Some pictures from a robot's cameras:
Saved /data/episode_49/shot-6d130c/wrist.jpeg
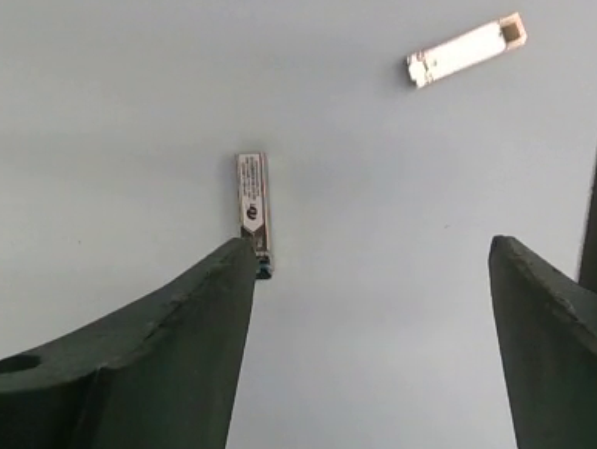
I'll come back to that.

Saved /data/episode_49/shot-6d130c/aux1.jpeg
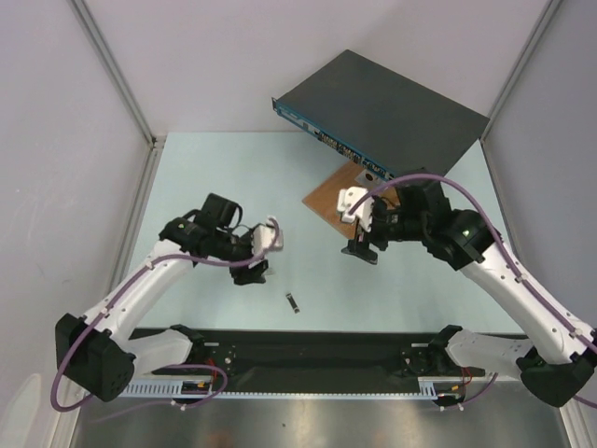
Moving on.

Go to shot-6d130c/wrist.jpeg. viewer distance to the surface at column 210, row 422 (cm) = 11.9
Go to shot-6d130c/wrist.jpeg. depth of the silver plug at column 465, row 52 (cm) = 26.6
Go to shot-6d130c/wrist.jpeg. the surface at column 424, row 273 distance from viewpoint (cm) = 28.6
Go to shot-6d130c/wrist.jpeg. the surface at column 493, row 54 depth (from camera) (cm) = 26.5
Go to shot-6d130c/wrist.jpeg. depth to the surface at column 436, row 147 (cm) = 27.6
